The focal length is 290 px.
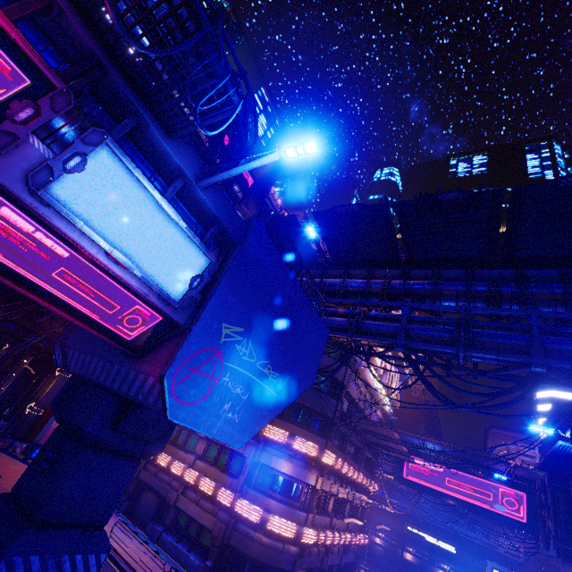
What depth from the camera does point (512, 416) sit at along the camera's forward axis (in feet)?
36.7

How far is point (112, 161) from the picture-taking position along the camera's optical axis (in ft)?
17.5

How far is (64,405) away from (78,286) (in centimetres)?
560

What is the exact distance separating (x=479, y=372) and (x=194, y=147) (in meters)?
23.4

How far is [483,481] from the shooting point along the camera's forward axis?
105 ft

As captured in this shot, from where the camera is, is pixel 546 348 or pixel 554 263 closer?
pixel 546 348

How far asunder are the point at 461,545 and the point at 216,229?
64837 mm

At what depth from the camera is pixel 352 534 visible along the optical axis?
2577 cm

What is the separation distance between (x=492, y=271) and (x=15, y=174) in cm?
1710

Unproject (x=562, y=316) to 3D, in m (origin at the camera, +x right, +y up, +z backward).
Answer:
(11.15, -1.24, -11.52)

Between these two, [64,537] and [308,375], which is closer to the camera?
[64,537]

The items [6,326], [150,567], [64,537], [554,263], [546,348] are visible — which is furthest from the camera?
[6,326]

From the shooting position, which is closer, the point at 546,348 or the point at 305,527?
the point at 546,348

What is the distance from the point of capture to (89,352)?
8734 millimetres

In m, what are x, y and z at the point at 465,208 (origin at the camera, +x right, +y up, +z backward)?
(7.76, 3.35, -12.39)

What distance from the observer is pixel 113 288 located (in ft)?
20.2

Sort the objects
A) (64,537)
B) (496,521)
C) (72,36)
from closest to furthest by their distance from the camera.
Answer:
(72,36) → (64,537) → (496,521)

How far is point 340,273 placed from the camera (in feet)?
60.7

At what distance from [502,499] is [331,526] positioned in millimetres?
21557

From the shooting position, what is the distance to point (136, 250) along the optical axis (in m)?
5.92

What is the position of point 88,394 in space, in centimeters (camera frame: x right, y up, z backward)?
(-609, -335, -884)

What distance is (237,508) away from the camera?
1848 cm

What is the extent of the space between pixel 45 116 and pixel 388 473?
4599cm
